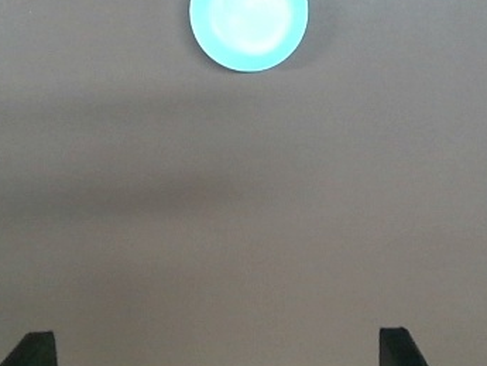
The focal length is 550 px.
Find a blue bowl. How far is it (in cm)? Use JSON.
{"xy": [250, 12], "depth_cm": 58.8}
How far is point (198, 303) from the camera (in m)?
0.67
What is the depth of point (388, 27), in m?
0.59
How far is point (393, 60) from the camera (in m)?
0.60
